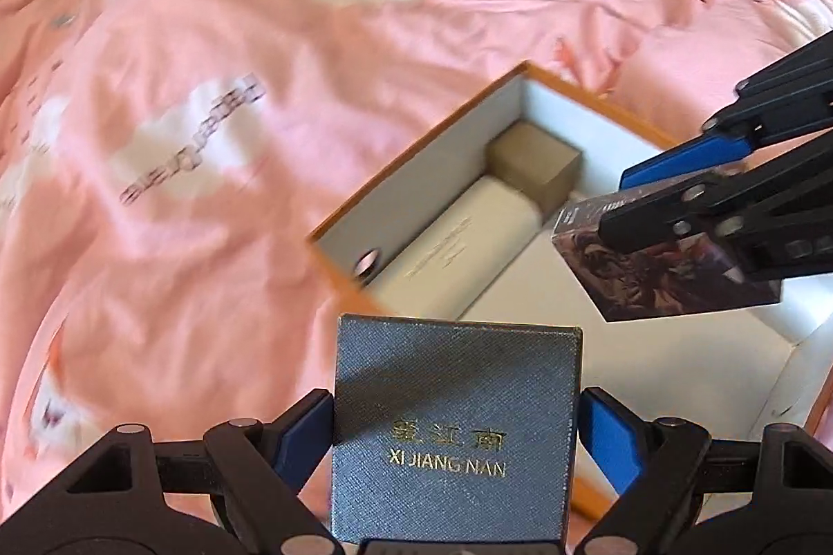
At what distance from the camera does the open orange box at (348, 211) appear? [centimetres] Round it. about 30 cm
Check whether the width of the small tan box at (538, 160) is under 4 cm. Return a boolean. false
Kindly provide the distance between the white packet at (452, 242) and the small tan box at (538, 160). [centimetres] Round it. about 9 cm
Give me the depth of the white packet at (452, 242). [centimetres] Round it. about 38 cm
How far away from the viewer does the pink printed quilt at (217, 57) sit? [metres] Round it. about 0.42 m
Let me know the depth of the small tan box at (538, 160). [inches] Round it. about 15 in
